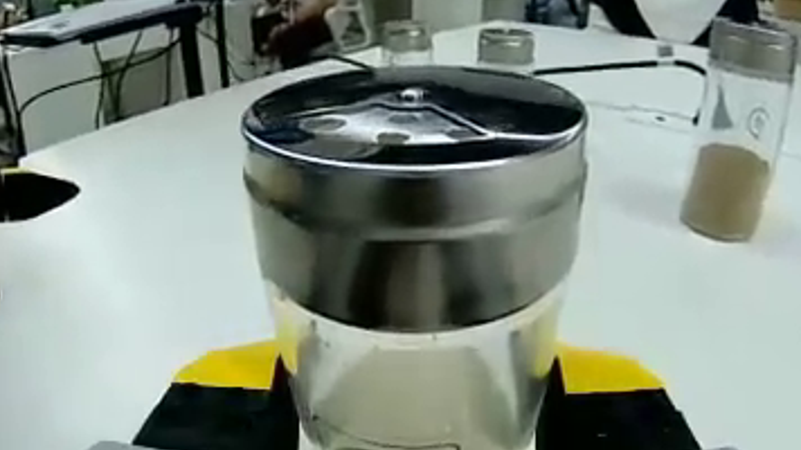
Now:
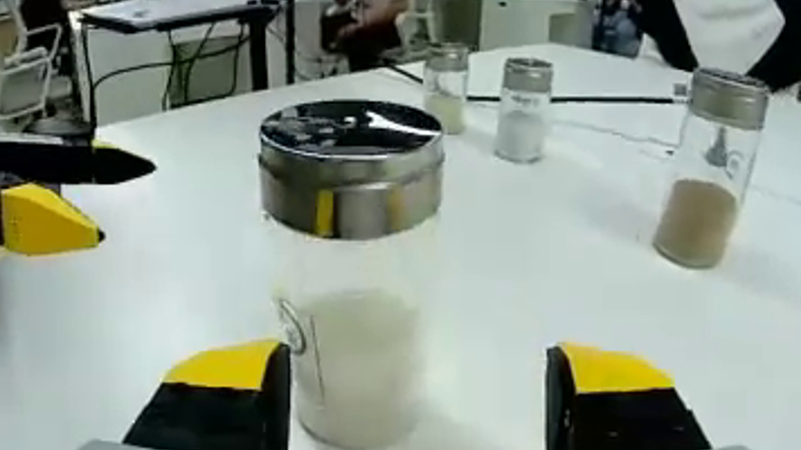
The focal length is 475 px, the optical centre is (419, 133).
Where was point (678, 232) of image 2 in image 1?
[710, 204]
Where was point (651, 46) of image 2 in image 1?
[600, 15]
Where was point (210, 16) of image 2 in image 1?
[136, 21]
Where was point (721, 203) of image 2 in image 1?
[751, 167]
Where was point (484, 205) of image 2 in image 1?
hidden
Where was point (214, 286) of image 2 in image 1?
[173, 346]
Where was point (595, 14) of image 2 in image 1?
out of view
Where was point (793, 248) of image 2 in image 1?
out of view
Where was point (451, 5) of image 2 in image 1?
out of view
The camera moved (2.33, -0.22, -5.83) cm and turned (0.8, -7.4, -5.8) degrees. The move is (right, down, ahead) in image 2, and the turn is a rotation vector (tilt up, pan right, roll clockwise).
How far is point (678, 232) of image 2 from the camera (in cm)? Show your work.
Match in image 1: (710, 204)
Lens distortion: too large to triangulate
Depth: about 26.7 cm
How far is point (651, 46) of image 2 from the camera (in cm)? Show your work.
Match in image 1: (600, 15)
Lens distortion: too large to triangulate
Depth: about 110.5 cm
